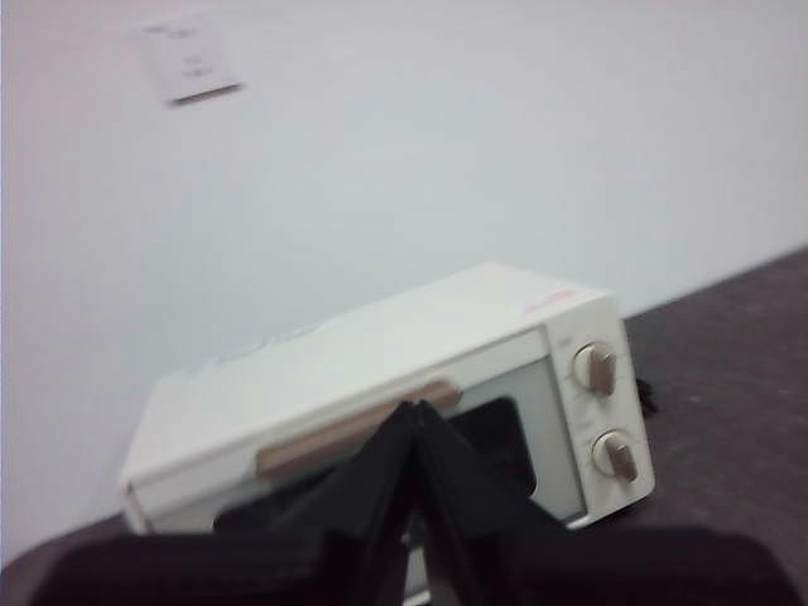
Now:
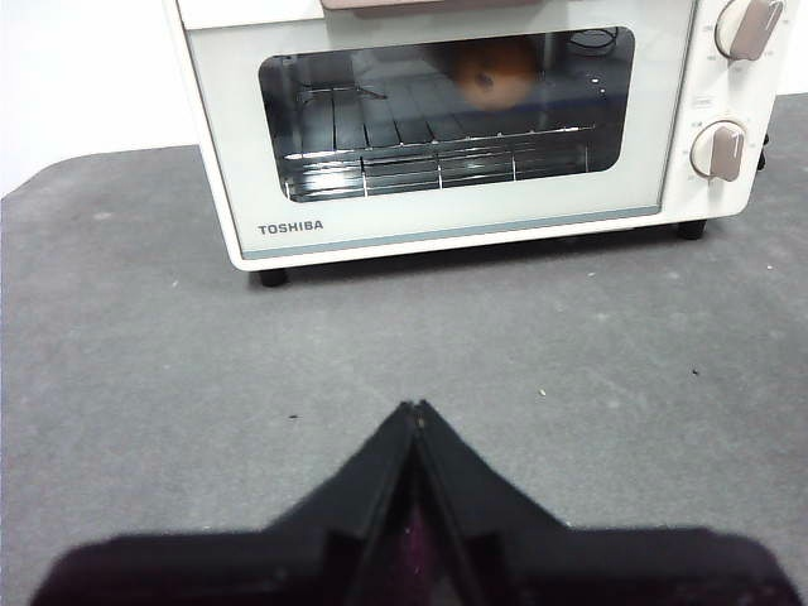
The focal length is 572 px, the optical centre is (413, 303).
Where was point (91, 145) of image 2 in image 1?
[42, 538]
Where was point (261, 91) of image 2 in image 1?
hidden
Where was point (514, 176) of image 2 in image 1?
hidden
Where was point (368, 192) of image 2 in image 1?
hidden
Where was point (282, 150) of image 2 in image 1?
hidden
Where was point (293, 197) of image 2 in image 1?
out of view
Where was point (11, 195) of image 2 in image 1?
out of view
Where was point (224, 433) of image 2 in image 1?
out of view
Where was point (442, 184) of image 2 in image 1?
hidden
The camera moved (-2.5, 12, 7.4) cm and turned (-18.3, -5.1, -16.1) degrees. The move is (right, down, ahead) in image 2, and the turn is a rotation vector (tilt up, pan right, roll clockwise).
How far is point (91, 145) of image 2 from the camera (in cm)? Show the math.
Match in image 1: (42, 538)
Lens distortion: small
Without the rotation = (42, 538) rotated by (18.3, 5.1, 16.1) degrees = (104, 247)
Shift in y = 247 − 145 = 102 px
Pixels from centre = 247 − 303 = -56 px
Depth = (focal length × move down − pixels from centre × move ahead) ÷ shift = (572 × 12 − (-56) × 7.4) ÷ 102 = (6864 − (-414.4)) ÷ 102 = 7278.4 ÷ 102 = 71.4 cm
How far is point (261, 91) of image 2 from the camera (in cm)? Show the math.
Match in image 1: hidden, so can't triangulate
Estimated depth ≈ 33.6 cm
